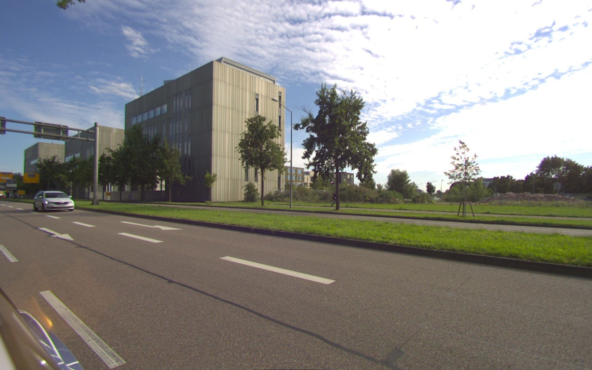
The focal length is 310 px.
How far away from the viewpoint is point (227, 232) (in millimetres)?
10915

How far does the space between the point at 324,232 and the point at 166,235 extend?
5.29 m

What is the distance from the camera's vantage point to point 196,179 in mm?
54460

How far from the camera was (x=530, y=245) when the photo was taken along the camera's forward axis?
6725 millimetres

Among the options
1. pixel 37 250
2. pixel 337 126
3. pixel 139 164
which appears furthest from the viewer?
pixel 139 164

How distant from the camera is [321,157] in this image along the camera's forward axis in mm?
27566

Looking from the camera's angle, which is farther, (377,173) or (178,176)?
(178,176)

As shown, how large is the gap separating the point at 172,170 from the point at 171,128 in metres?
19.8

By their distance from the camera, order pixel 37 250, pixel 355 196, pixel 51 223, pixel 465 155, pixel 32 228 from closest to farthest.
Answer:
pixel 37 250
pixel 32 228
pixel 51 223
pixel 465 155
pixel 355 196

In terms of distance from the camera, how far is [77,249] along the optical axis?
7997 millimetres

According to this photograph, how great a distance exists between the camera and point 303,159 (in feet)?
96.7

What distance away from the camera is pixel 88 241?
30.6 ft

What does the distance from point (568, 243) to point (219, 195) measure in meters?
48.9

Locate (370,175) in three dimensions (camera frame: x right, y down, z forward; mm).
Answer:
(6349, -676, 24668)

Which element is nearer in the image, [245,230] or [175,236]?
[175,236]

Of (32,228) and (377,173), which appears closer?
(32,228)

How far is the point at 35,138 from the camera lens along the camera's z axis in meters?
23.9

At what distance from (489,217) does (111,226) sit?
23.4 metres

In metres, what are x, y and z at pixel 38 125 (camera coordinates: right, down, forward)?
(-19.60, -4.39, 23.80)

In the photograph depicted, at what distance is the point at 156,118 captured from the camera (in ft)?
215

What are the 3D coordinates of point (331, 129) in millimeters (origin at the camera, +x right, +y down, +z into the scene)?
(3329, -4437, 25519)

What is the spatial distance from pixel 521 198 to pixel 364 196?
27.9 m

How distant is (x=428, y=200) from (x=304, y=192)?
24891mm
